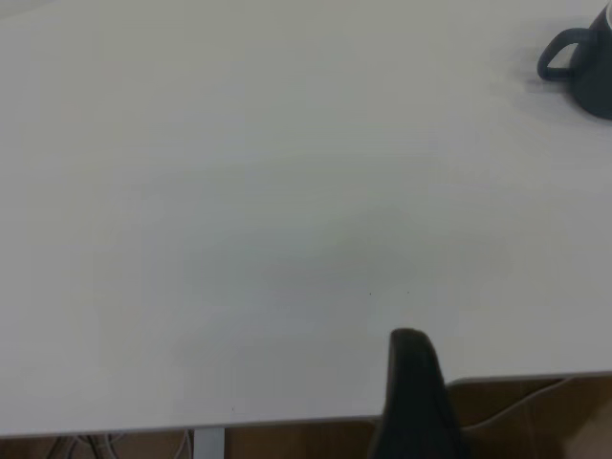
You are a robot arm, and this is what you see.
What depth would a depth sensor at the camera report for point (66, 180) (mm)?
545
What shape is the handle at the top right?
It is a rounded loop.
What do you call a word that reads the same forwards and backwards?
A palindrome
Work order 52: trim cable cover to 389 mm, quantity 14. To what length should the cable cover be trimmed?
389 mm
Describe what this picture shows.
A mostly empty white tabletop is seen from above, with a dark mug at the upper right, a dark gripper part at the bottom, and some cables below the table's edge.
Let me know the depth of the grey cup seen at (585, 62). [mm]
535
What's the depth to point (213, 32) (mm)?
618
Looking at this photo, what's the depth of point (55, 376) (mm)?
470
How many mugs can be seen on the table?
There is one mug on the table.
